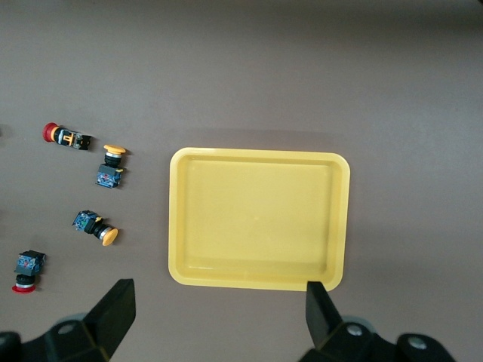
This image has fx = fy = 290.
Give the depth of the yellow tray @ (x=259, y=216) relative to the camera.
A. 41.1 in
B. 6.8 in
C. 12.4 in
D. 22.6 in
D
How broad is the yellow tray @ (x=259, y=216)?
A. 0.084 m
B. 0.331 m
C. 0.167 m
B
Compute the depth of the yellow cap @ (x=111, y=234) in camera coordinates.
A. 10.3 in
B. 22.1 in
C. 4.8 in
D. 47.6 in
B
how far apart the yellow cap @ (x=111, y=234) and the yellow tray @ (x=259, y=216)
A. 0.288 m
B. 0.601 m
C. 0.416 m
A
